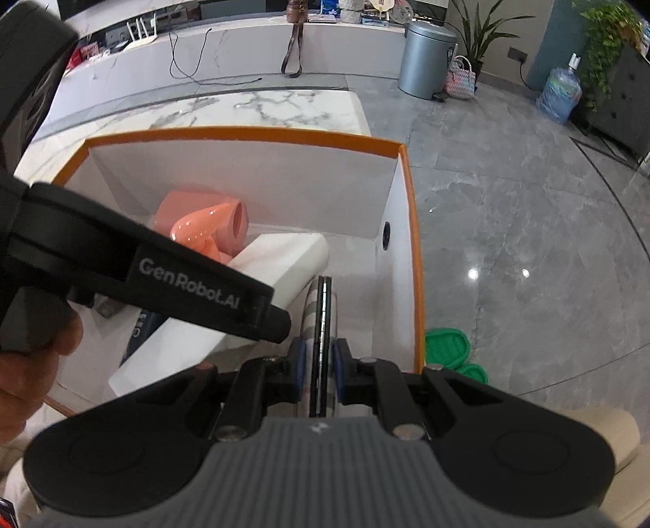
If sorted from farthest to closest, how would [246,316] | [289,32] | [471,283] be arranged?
[289,32] > [471,283] > [246,316]

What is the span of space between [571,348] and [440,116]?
3.803ft

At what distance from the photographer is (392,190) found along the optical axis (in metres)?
0.23

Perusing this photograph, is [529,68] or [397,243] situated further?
[529,68]

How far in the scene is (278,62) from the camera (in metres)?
1.35

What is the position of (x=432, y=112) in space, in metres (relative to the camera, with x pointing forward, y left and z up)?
(1.261, -0.541, 0.780)

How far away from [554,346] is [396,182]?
0.82m

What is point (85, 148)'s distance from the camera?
210 mm

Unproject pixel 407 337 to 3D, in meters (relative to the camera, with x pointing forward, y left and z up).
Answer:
(0.145, -0.043, -0.032)

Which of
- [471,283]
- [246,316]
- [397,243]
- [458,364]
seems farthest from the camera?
[471,283]

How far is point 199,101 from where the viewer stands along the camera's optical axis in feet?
1.50

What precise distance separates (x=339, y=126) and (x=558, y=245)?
967mm

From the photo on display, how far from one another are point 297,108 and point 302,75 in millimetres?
1252

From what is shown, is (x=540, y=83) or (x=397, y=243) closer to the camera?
(x=397, y=243)

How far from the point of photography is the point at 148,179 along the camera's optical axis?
0.25m

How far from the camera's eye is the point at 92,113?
4.177 feet

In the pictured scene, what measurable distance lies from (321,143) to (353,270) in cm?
11.9

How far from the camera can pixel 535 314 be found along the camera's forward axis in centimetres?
72.3

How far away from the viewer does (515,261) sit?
0.81 m

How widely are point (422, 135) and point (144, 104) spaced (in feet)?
4.72

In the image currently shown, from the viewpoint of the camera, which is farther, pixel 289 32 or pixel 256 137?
pixel 289 32

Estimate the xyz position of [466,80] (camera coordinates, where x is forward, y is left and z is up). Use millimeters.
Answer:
(1293, -809, 1070)

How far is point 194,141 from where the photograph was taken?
212 mm
